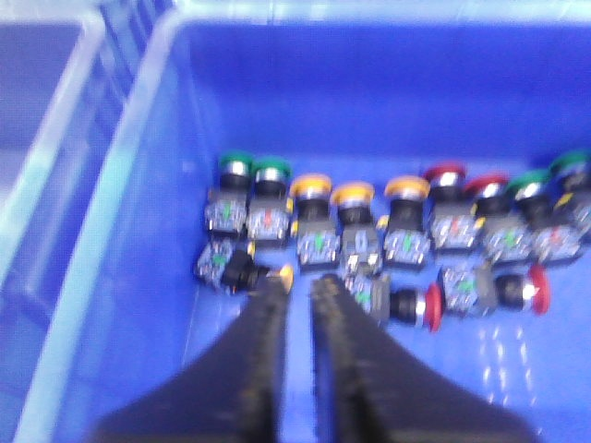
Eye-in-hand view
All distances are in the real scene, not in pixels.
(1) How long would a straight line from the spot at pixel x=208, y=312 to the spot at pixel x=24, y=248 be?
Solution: 161 millimetres
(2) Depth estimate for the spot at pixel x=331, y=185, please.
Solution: 403 millimetres
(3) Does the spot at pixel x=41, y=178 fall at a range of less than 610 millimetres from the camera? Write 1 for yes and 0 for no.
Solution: 1
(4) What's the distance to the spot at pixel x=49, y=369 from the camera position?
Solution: 202 millimetres
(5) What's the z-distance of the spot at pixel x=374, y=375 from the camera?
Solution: 71 millimetres
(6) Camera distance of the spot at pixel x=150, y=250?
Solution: 288 millimetres
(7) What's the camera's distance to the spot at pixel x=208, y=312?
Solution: 373 millimetres
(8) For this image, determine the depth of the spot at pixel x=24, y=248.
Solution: 245 millimetres
